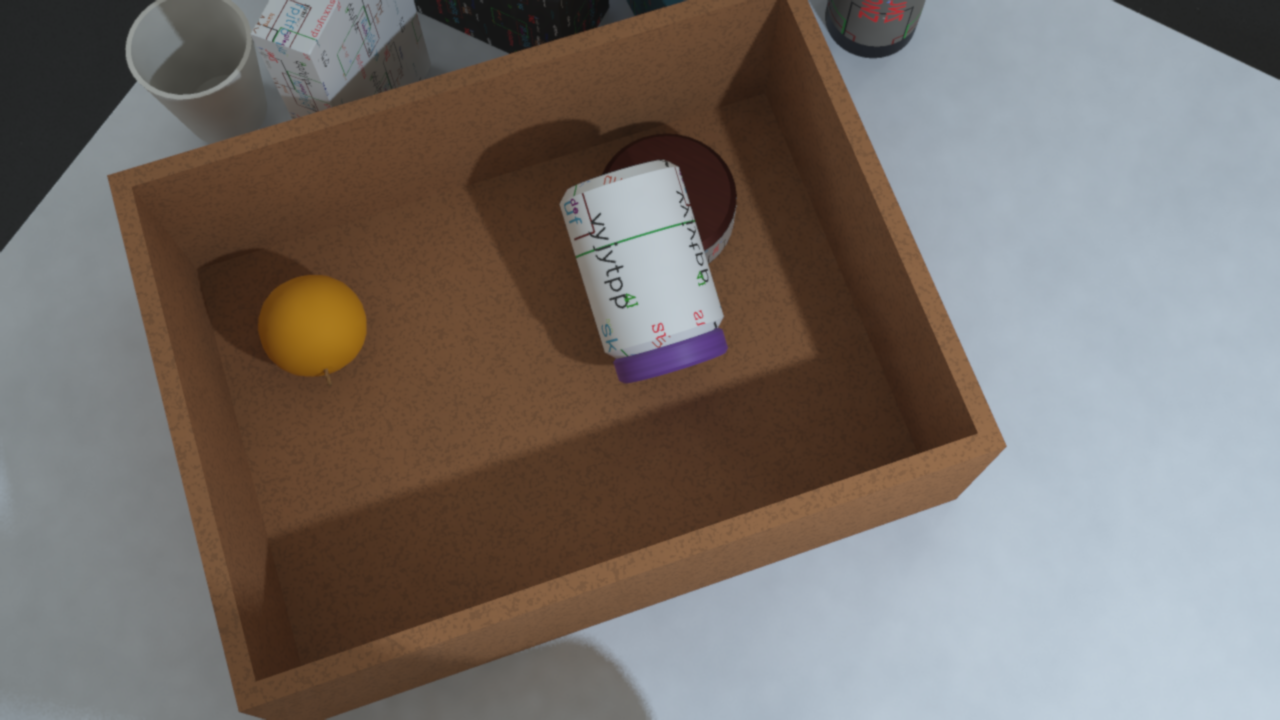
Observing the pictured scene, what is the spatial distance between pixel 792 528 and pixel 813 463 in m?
0.113

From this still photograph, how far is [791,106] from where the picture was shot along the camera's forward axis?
84.4cm

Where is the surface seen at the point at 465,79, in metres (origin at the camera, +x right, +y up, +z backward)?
(-0.097, 0.156, -0.766)

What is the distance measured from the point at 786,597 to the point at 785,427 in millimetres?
101

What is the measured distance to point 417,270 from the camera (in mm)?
855

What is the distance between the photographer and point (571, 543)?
800mm

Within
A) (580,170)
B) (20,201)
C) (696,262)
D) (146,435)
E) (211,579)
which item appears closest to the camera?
(211,579)

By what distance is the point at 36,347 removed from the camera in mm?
843

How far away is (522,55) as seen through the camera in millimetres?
771

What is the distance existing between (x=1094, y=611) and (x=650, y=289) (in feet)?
1.039

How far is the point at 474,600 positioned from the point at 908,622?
0.818 feet

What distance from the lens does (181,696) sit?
2.545 ft

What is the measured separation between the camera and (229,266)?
856 millimetres

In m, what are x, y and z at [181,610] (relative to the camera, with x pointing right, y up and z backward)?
(-0.264, -0.144, -0.791)

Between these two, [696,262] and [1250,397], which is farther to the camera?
[1250,397]

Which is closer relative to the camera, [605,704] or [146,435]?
[605,704]

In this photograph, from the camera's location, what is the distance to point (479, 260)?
2.814ft

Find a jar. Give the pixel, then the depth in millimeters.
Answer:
[645, 270], 752 millimeters
